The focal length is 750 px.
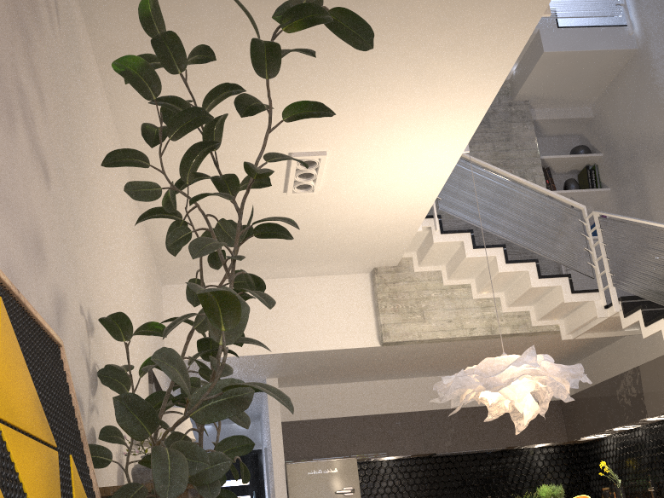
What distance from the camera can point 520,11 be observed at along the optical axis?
4339 millimetres

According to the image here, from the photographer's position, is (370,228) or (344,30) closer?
(344,30)

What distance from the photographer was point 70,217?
10.4ft

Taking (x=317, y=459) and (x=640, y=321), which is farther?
(x=317, y=459)

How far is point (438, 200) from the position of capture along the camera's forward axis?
7.41 m

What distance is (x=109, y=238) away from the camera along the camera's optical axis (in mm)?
4284

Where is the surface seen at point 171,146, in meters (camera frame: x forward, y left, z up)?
(5.25, 1.11, 0.71)

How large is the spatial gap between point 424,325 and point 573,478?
134 inches

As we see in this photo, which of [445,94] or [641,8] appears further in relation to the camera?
[641,8]

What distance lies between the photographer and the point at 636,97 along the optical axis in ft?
27.4

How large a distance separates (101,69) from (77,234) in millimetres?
1437

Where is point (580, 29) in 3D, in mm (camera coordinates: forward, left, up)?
(8324, -2616, 2297)

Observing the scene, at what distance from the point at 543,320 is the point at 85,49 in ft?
18.5

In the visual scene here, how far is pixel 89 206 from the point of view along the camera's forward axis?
3668mm

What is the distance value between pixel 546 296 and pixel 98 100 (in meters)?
5.09

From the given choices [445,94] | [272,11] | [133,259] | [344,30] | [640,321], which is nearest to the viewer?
[344,30]

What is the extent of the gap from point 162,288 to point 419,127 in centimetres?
366

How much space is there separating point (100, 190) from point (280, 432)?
5.27 metres

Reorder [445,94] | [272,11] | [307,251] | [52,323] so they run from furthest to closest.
[307,251]
[445,94]
[272,11]
[52,323]

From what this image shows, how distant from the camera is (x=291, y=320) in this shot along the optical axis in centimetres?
790

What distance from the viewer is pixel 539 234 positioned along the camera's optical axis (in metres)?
7.40

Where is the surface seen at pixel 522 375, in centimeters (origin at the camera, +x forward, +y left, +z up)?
(495, -125, -83)

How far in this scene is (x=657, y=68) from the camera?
797 centimetres
